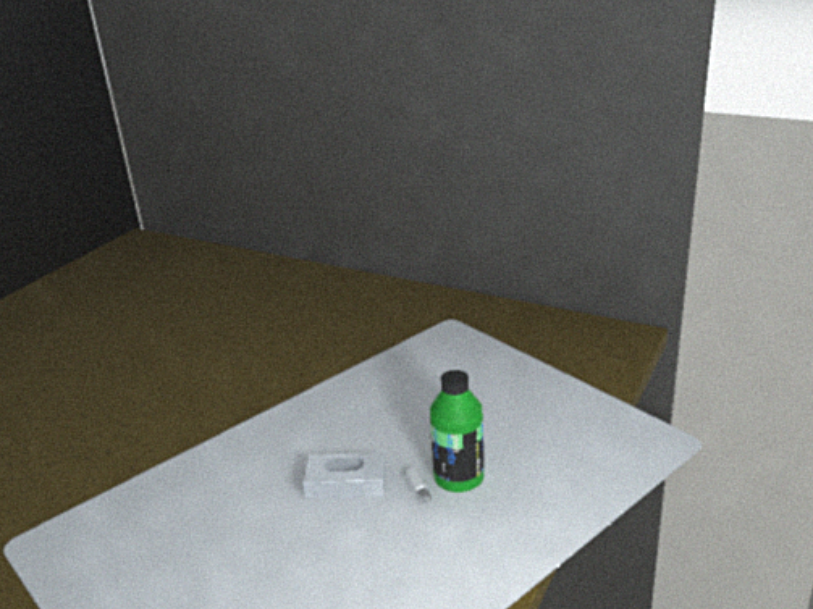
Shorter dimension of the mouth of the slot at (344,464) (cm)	2.4
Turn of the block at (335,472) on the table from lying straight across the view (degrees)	2
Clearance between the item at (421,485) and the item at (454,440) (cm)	1.5
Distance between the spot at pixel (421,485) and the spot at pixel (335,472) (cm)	9.7
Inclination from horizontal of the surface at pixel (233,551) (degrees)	0
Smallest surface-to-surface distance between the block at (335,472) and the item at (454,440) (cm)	5.5
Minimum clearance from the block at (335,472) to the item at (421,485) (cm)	2.3
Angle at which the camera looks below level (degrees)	29
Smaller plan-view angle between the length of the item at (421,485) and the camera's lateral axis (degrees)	71
